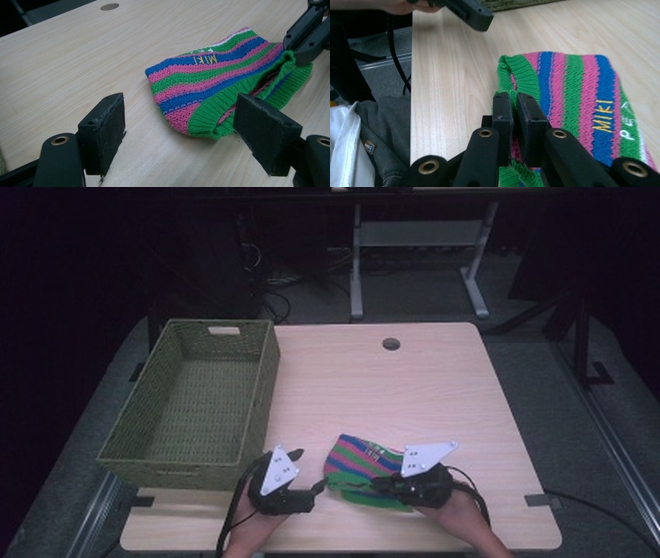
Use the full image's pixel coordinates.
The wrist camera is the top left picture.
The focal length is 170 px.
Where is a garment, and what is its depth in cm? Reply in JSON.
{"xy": [202, 78], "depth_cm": 19.9}
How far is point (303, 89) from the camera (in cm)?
19.6
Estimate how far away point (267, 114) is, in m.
0.075
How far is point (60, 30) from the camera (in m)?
0.372
